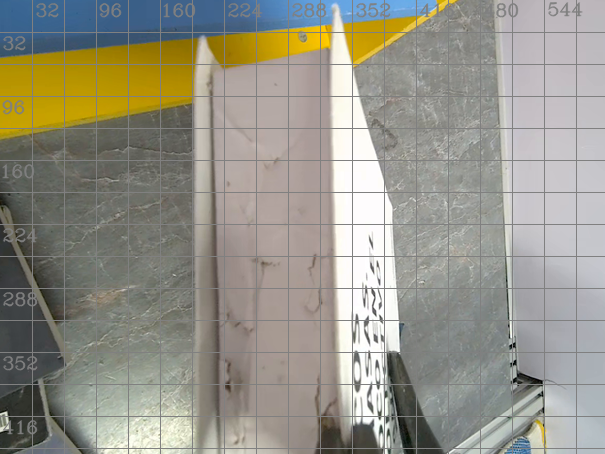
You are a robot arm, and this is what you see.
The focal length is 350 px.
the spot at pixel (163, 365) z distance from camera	30.9 cm.
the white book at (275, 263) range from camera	9.7 cm.
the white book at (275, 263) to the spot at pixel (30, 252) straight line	25.4 cm.
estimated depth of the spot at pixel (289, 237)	9.7 cm.
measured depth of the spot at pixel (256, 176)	10.2 cm.
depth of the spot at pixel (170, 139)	31.4 cm.
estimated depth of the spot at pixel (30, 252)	27.3 cm.
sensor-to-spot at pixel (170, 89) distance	30.5 cm.
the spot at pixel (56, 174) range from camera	28.0 cm.
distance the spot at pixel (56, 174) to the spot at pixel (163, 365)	15.9 cm.
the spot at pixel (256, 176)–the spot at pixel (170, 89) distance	23.9 cm.
